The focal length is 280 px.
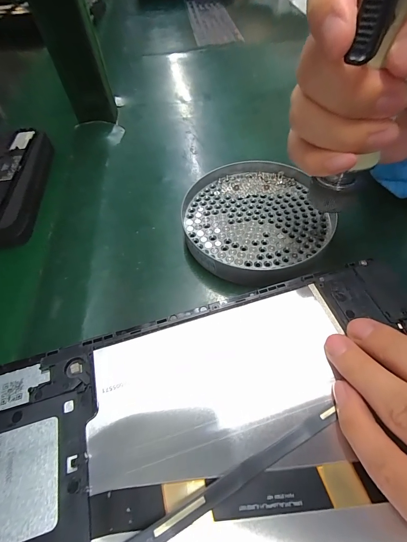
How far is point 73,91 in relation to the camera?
29.3 cm

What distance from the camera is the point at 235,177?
24.8 centimetres

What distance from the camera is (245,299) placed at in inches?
6.36

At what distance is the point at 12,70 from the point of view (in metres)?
0.639

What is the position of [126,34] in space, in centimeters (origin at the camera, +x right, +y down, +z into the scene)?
(-14.7, -45.2, 53.5)

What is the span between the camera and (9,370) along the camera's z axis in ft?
0.475

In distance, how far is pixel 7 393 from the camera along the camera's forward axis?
138mm

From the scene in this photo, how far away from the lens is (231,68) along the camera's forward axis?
0.413 meters

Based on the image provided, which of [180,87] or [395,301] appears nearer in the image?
[395,301]

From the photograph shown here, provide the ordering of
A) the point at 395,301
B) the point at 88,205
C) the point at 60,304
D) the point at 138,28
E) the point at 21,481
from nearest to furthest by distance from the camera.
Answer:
1. the point at 21,481
2. the point at 395,301
3. the point at 60,304
4. the point at 88,205
5. the point at 138,28

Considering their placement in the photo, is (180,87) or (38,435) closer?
(38,435)

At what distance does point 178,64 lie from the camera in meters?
0.428

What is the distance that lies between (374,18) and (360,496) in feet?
0.573

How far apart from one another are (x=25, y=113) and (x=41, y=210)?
0.648 meters

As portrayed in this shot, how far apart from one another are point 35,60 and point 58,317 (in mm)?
753

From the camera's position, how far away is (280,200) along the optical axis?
0.229 m

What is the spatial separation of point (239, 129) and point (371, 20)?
0.238 meters

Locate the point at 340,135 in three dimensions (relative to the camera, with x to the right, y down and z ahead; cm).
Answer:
(6.1, -6.1, 12.5)

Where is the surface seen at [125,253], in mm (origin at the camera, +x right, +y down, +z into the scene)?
(-62, -14, 222)

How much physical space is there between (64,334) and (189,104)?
31.0cm

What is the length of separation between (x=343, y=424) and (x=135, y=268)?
160 mm

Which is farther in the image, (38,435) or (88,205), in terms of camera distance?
(88,205)

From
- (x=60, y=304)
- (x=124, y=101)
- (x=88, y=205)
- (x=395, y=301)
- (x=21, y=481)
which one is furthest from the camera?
(x=124, y=101)
